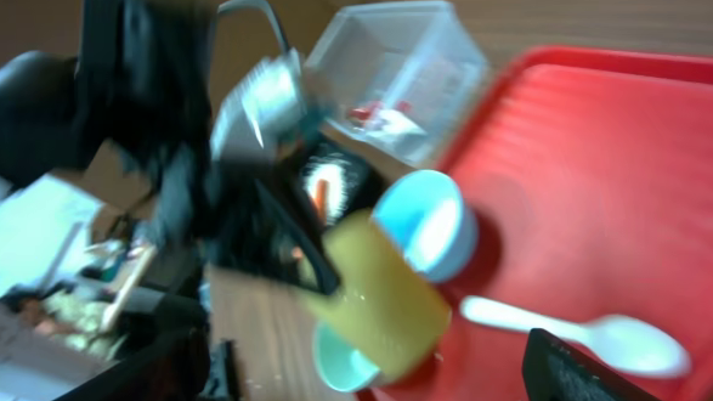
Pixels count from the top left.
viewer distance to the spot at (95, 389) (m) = 0.06
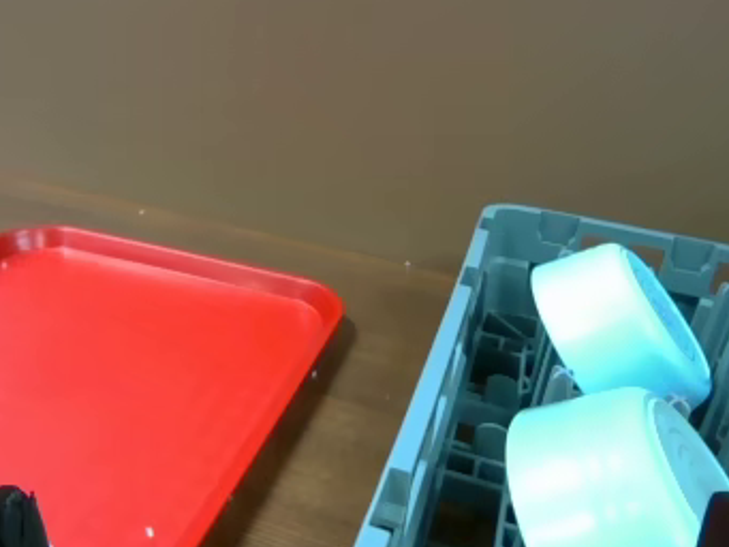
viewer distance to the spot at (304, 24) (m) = 0.59
